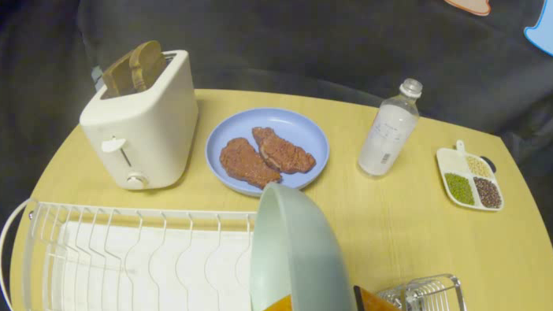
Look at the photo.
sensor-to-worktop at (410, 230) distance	331 millimeters
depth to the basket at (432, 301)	246 millimeters
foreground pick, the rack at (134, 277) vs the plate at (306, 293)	the plate
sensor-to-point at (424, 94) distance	593 millimeters
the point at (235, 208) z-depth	359 millimeters
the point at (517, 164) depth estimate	589 millimeters
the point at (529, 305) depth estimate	210 millimeters
